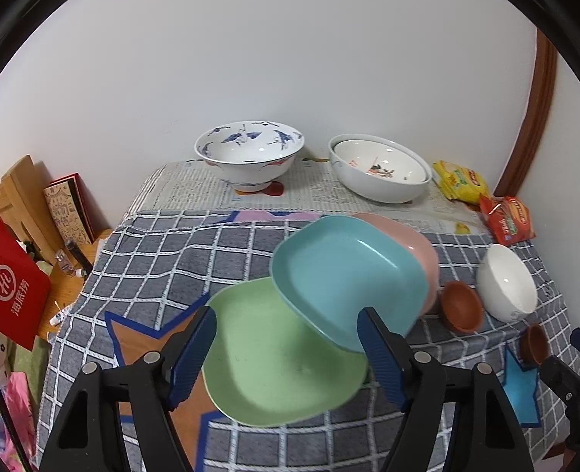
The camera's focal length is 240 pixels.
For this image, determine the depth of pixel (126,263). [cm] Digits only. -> 26.1
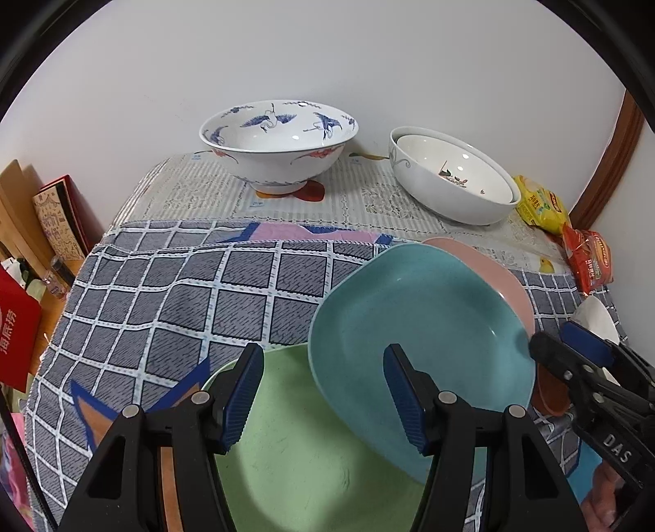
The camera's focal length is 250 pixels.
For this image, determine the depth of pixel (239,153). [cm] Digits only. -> 19.3
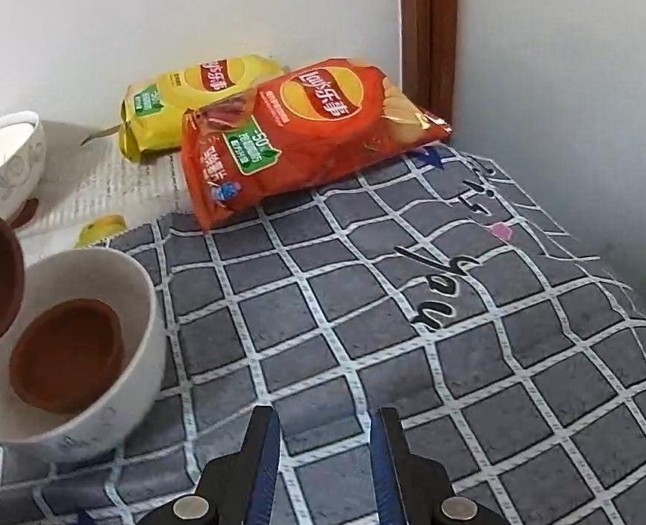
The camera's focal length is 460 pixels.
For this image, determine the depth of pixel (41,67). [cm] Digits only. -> 41.5
